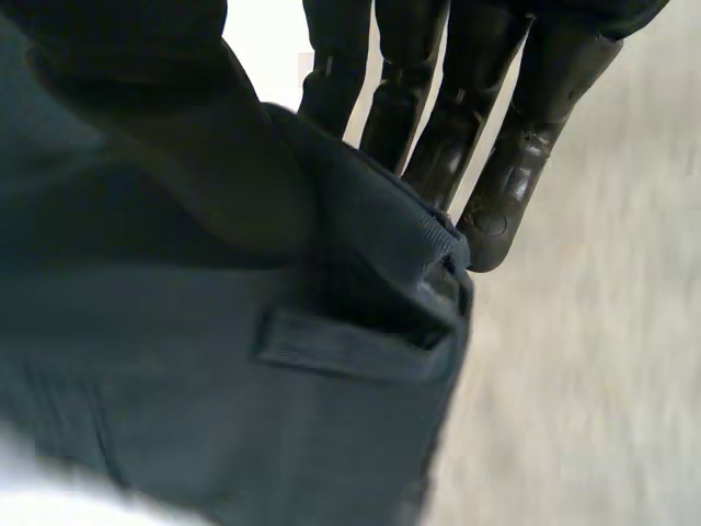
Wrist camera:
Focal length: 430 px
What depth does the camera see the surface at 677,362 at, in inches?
18.5

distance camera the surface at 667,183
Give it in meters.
0.496

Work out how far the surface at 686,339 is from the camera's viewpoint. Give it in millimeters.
468

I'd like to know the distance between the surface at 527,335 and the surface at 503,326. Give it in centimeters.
3.0

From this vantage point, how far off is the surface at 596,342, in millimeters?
503

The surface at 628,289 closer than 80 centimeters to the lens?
Yes

